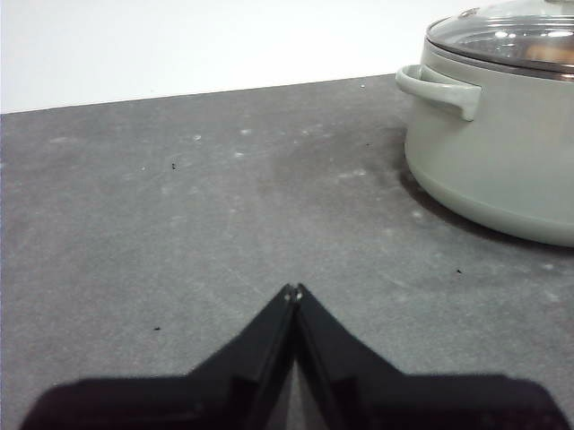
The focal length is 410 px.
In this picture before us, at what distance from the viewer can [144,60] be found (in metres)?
0.663

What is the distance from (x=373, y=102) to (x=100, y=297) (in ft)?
1.583

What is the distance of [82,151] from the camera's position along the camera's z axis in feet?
1.682

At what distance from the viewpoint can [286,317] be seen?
10.8cm

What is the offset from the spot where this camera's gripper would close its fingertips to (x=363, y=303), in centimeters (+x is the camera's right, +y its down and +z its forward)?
(4.8, 3.4, 14.9)

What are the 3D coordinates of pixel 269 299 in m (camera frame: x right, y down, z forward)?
(-0.017, 0.060, 0.289)

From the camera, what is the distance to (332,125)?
55.7 centimetres

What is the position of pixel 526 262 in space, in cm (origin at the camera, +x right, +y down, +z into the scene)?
(17.6, 3.5, 30.9)

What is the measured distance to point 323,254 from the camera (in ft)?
1.074

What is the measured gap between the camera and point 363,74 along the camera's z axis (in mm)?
764

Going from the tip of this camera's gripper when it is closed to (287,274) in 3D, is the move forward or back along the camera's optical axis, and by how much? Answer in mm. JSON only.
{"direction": "forward", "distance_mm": 177}

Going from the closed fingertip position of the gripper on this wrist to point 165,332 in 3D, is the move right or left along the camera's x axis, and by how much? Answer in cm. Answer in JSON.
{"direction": "left", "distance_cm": 8.4}

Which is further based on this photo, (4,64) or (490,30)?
(4,64)

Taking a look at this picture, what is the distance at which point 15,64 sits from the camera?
0.621 m

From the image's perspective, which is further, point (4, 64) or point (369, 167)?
point (4, 64)

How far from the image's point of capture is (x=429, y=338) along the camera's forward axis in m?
0.255

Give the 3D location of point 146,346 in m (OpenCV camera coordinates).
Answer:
(-0.093, 0.083, 0.260)

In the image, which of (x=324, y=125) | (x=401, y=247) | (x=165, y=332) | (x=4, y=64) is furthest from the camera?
(x=4, y=64)

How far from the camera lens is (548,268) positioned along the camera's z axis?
0.993 feet

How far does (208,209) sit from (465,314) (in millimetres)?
241

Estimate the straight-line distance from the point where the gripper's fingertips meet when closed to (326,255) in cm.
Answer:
19.5

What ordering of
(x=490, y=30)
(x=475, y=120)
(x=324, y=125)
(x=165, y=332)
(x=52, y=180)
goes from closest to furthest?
1. (x=165, y=332)
2. (x=475, y=120)
3. (x=490, y=30)
4. (x=52, y=180)
5. (x=324, y=125)

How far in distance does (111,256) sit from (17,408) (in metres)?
0.132

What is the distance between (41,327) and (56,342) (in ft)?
0.069

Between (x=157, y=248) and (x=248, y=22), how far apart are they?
1.568 feet

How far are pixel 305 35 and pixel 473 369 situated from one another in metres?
0.620

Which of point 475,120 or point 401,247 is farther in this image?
point 401,247
